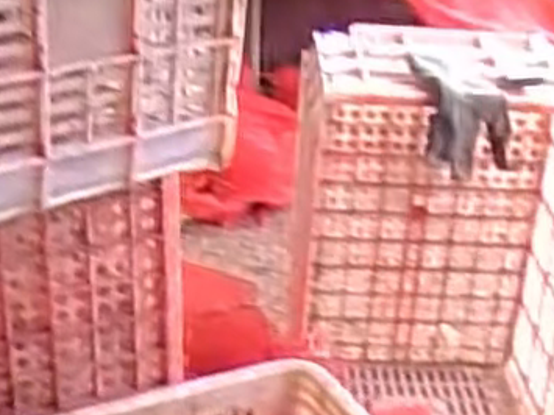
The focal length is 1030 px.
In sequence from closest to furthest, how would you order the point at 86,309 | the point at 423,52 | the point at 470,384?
the point at 86,309, the point at 423,52, the point at 470,384

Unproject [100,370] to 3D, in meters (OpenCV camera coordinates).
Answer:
(-0.168, 0.156, 0.986)

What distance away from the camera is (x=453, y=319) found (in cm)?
144.8

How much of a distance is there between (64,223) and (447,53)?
514 mm

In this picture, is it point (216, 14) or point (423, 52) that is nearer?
point (216, 14)

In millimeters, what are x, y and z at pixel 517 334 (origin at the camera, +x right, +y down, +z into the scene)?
(335, 177, 1420)

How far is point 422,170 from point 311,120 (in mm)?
297

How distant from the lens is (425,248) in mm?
1420

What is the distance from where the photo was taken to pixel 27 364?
3.151 feet

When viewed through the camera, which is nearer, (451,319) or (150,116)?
(150,116)

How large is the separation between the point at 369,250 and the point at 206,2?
64.9 cm

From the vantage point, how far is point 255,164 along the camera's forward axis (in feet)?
6.459

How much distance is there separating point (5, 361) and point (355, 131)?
576 mm

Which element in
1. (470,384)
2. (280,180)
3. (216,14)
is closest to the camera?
(216,14)

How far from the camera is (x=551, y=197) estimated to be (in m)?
1.303

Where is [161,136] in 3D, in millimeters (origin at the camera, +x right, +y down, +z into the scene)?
(-91, -56, 819)

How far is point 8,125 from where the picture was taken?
73.6cm

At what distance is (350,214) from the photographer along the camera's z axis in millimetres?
1390

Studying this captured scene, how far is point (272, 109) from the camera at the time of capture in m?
2.300

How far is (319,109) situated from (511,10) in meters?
1.336

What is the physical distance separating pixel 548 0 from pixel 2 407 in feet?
5.759

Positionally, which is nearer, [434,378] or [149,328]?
[149,328]

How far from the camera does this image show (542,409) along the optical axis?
134.0cm
